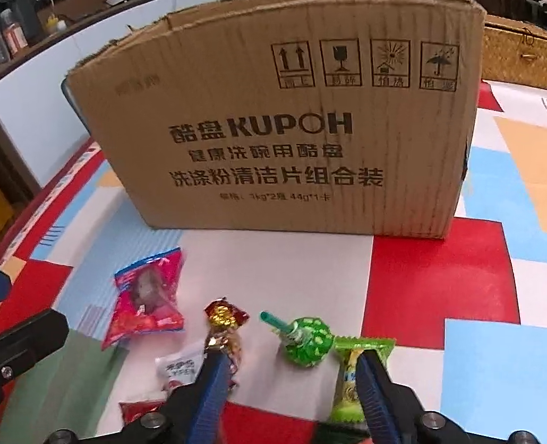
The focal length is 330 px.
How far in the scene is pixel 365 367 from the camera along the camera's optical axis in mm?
100

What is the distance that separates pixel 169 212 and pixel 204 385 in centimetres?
17.3

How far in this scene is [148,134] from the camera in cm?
18.6

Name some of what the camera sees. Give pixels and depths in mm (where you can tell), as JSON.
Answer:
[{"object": "green lollipop", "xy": [306, 342], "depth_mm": 149}, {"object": "green candy", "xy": [348, 384]}]

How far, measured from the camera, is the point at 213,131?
17.6cm

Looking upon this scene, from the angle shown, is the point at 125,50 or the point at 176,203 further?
the point at 176,203

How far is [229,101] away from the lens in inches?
6.25

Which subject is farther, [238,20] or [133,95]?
[133,95]

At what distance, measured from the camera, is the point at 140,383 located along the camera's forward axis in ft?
0.553

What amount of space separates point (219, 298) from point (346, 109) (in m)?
0.135

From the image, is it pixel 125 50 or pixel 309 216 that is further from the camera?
pixel 309 216

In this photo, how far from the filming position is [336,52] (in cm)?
12.7

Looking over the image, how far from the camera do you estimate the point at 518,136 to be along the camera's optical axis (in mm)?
272

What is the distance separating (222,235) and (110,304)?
0.101m

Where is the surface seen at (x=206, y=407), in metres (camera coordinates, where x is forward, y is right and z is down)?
(0.083, -0.021, 0.054)

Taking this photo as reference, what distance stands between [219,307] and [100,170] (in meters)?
0.310

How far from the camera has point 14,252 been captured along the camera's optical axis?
1.017 ft

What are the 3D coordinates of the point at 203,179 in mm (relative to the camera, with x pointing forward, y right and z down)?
(207, -45, -28)
